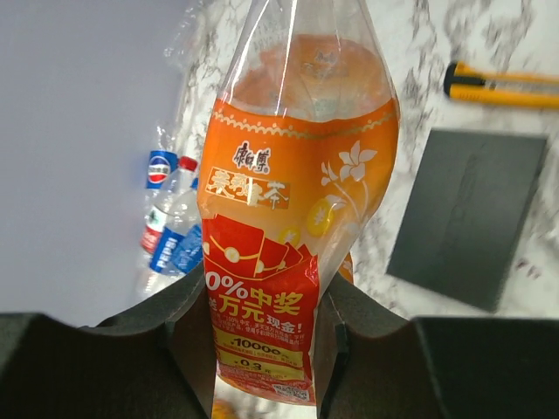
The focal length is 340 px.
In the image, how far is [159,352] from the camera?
6.1cm

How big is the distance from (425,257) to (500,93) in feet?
0.567

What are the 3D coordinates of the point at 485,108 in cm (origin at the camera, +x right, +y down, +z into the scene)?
(20.6, -10.7, 34.4)

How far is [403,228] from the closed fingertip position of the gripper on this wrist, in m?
0.239

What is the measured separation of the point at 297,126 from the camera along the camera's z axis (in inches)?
3.41

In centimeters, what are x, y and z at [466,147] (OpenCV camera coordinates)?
(17.7, -6.4, 32.5)

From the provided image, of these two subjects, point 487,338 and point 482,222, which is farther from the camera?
point 482,222

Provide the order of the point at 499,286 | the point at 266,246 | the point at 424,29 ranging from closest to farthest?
1. the point at 266,246
2. the point at 499,286
3. the point at 424,29

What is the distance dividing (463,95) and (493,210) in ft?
0.417

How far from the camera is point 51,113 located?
57.2 cm

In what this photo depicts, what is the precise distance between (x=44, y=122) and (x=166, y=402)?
64.9cm

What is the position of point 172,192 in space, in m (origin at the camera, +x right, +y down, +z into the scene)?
(-0.198, -0.039, 0.617)

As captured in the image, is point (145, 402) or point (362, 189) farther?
point (362, 189)

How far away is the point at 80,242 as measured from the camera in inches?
24.05

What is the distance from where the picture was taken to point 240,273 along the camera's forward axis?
9.4cm

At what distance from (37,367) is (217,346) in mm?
80

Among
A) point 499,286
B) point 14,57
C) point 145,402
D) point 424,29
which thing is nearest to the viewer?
point 145,402

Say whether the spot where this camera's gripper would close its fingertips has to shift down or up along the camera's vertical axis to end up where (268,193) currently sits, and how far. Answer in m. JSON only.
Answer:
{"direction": "up", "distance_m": 0.024}

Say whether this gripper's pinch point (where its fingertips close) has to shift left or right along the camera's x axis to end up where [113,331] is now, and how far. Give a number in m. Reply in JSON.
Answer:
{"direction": "left", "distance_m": 0.024}

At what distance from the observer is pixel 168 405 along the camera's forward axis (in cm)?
7.0

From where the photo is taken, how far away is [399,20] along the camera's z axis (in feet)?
1.408

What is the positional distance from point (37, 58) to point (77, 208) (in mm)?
252

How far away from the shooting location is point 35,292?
55.8cm

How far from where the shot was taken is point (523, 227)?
0.303m

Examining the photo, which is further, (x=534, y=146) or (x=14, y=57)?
(x=14, y=57)

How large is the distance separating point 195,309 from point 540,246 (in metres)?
0.321

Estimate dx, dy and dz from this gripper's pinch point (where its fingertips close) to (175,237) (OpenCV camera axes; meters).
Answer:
(-0.168, 0.021, 0.412)
